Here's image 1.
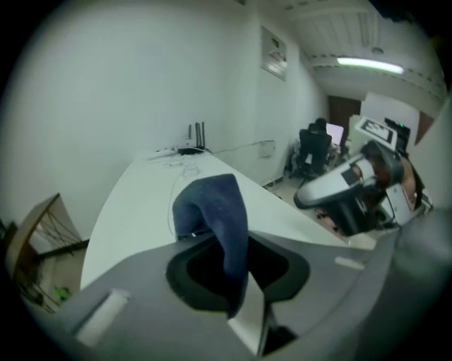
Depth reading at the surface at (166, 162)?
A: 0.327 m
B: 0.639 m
B
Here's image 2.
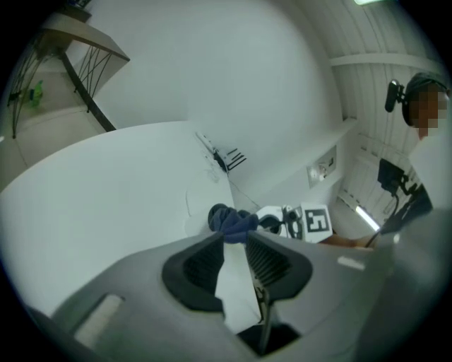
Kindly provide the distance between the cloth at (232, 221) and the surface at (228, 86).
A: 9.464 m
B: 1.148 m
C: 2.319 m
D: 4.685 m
B
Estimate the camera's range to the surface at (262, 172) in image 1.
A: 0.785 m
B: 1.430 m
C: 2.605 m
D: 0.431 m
B
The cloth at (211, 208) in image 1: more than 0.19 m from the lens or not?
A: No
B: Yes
A
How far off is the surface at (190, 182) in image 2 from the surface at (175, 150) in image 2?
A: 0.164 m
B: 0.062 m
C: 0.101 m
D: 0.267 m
A
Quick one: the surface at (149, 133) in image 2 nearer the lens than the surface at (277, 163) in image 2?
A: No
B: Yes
B
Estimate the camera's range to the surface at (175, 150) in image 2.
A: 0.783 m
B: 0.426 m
B
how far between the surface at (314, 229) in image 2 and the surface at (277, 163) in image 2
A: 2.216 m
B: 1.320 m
B
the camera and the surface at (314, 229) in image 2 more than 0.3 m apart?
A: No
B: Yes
A
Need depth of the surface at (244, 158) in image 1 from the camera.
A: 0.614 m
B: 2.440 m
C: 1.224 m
C
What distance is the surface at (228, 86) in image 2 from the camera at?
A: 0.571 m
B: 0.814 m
B
